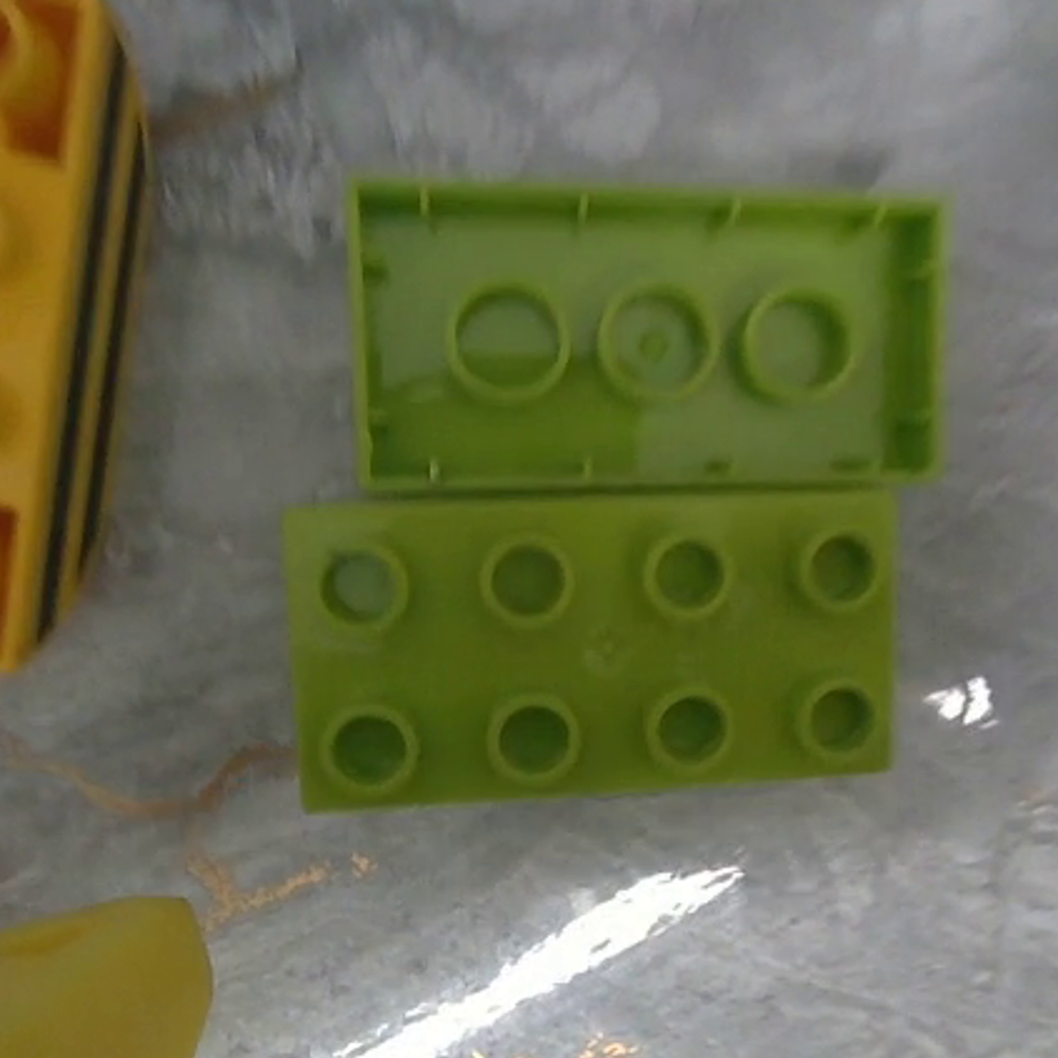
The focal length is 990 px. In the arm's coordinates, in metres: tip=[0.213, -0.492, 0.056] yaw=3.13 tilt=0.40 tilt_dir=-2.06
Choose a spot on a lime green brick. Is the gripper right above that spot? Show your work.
Lime green brick: pixel (599, 644)
Spot straight below the gripper: (633, 835)
Gap right in the picture ≈ -0.006 m
Gap up in the picture ≈ 0.028 m
Picture right, in the arm's axes = (cos(yaw), sin(yaw)) = (cos(3.13), sin(3.13)) = (-1.000, 0.012)
Picture up, in the arm's axes = (-sin(yaw), cos(yaw)) = (-0.012, -1.000)
Move = gap right · picture right + gap up · picture up = -0.006 · (-1.000, 0.012) + 0.028 · (-0.012, -1.000) = (0.006, -0.028) m
New position = tip + move = (0.213, -0.492) + (0.006, -0.028) = (0.219, -0.520) m
Length of the move = √(0.006² + (-0.028)²) = 0.029 m
Lined up (within 0.02 m)? 0.029 ≥ 0.02, so no
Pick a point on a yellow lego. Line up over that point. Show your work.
Yellow lego: pixel (3, 171)
Spot straight below the gripper: (633, 835)
Gap right in the picture ≈ -0.059 m
Gap up in the picture ≈ 0.072 m
Picture right, in the arm's axes = (cos(yaw), sin(yaw)) = (cos(3.13), sin(3.13)) = (-1.000, 0.012)
Picture up, in the arm's axes = (-sin(yaw), cos(yaw)) = (-0.012, -1.000)
Move = gap right · picture right + gap up · picture up = -0.059 · (-1.000, 0.012) + 0.072 · (-0.012, -1.000) = (0.058, -0.073) m
New position = tip + move = (0.213, -0.492) + (0.058, -0.073) = (0.271, -0.565) m
Length of the move = √(0.058² + (-0.073)²) = 0.093 m
Lined up before moving (within 0.02 m)? 0.093 ≥ 0.02, so no
